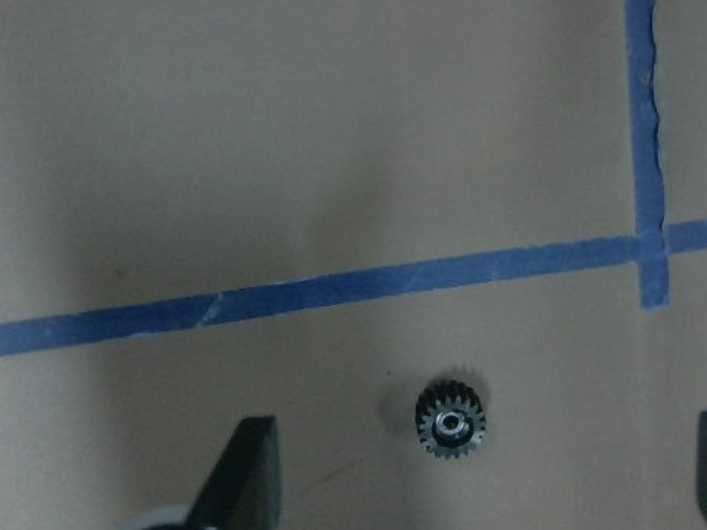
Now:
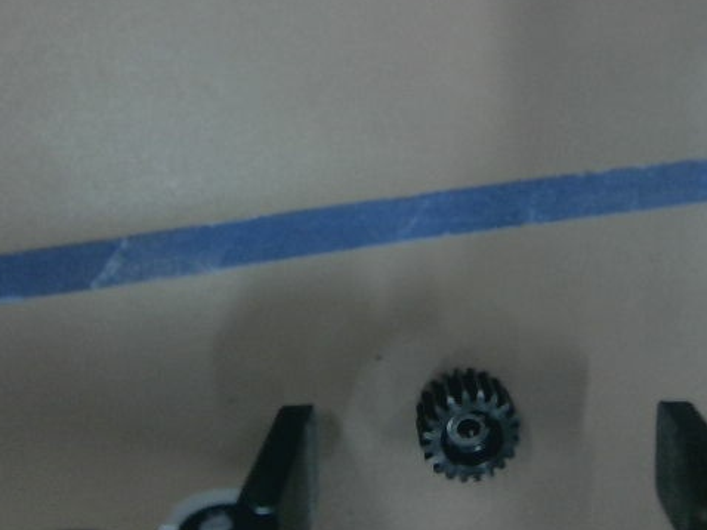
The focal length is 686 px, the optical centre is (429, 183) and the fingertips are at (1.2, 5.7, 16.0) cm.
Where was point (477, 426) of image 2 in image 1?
[457, 421]
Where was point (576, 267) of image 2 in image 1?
[525, 311]
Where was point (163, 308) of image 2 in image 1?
[245, 341]
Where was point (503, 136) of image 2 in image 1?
[472, 222]
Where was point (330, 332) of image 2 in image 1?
[357, 355]
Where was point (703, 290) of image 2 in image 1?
[614, 327]
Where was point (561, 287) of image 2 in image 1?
[515, 325]
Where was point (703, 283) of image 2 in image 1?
[614, 322]
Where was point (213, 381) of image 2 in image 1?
[277, 390]
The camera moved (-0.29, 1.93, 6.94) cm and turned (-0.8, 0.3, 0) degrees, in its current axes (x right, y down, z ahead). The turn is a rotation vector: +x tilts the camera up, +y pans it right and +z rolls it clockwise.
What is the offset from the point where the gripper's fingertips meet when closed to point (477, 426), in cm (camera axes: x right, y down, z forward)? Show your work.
In image 1: (457, 421)
Lens distortion: small
Corrected for the turn = (457, 421) rotated by (0.8, -0.3, 0) degrees = (453, 410)
Disparity in x = 453 − 477 = -24 px
Pixels from centre = 453 − 429 = 24 px
Depth = (focal length × move right − pixels from centre × move ahead) / disparity = (686 × (-0.29) − 24 × 6.94) / (-24) = (-198.94 − 166.56) / (-24) = -365.5 / (-24) = 15.2 cm
Right of the camera = (x − centre x) × depth / focal length = (477 − 429) × 15.2 / 686 = 1.1 cm
Down from the camera = (y − centre y) × depth / focal length = (426 − 183) × 15.2 / 686 = 5.4 cm
From the fingertips = (right, down, depth) − fingertips = (1.1, 5.4, 15.2) − (1.2, 5.7, 16.0) = (-0.1, -0.3, -0.8) cm
Between the fingers? yes
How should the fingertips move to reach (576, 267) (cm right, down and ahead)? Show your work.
In image 1: (525, 311)
Lens distortion: small
Corrected for the turn = (525, 311) rotated by (0.8, -0.3, 0) degrees = (521, 301)
Disparity in x = 521 − 576 = -55 px
Pixels from centre = 521 − 429 = 92 px
Depth = (focal length × move right − pixels from centre × move ahead) / disparity = (686 × (-0.29) − 92 × 6.94) / (-55) = (-198.94 − 638.48) / (-55) = -837.42 / (-55) = 15.2 cm
Right of the camera = (x − centre x) × depth / focal length = (576 − 429) × 15.2 / 686 = 3.3 cm
Down from the camera = (y − centre y) × depth / focal length = (267 − 183) × 15.2 / 686 = 1.9 cm
From the fingertips = (right, down, depth) − fingertips = (3.3, 1.9, 15.2) − (1.2, 5.7, 16.0) = (2.1, -3.8, -0.8) cm
Between the fingers? no
